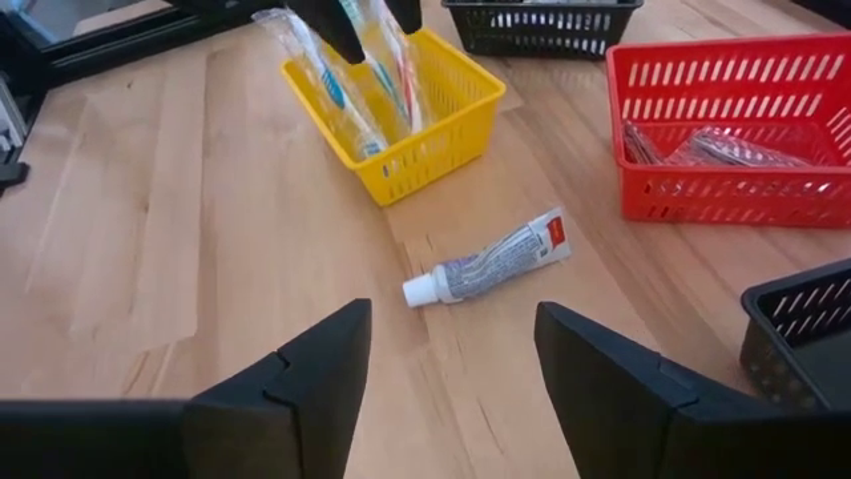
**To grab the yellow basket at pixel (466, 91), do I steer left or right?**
Right.

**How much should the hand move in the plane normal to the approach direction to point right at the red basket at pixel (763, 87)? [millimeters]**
208 millimeters to the right, then 52 millimeters up.

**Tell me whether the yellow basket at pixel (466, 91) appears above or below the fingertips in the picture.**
Above.

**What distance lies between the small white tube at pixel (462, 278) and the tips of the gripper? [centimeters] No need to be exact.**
14 centimeters.

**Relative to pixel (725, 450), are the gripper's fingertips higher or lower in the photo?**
Higher.

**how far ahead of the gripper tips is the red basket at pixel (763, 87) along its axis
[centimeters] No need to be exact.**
20 centimeters.

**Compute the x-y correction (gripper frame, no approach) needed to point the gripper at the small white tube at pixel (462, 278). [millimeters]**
12 millimeters to the right, then 49 millimeters down.

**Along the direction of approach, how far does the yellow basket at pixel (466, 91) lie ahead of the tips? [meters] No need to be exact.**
0.24 meters.

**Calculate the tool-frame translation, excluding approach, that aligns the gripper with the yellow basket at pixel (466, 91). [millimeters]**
21 millimeters to the right, then 48 millimeters up.

